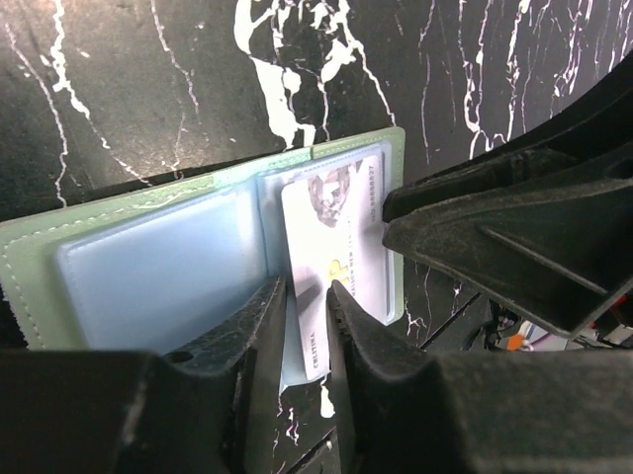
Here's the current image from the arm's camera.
Lateral offset direction of the white card @ (341, 238) relative to the TCP: left or right?
Right
depth from camera for the white card @ (341, 238)
15.8 centimeters
